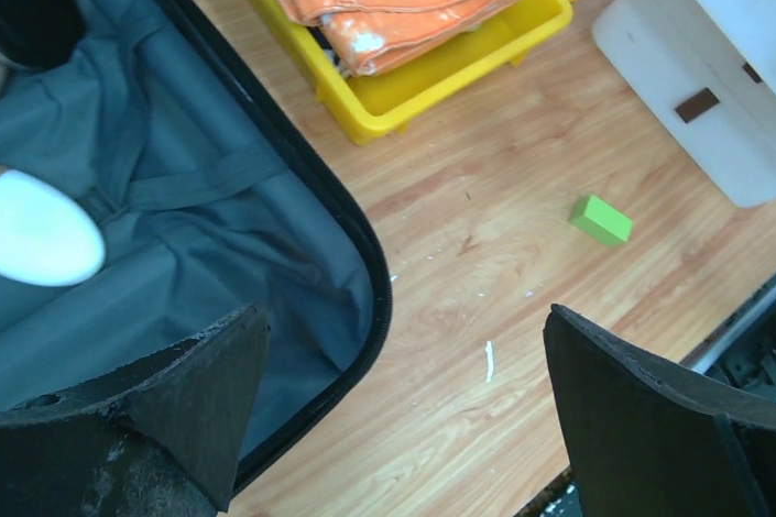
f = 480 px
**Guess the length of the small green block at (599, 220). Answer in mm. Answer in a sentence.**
The real-world length of the small green block at (599, 220) comes to approximately 58 mm.

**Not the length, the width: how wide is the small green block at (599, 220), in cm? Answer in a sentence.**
The true width of the small green block at (599, 220) is 3.3 cm.

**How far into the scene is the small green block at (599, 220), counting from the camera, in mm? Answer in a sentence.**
From the viewpoint of this photo, the small green block at (599, 220) is 435 mm away.

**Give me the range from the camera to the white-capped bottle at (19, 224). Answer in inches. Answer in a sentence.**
The depth of the white-capped bottle at (19, 224) is 11.5 in.

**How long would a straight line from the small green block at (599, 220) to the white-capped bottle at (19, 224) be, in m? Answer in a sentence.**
Measured in 3D, the distance from the small green block at (599, 220) to the white-capped bottle at (19, 224) is 0.440 m.

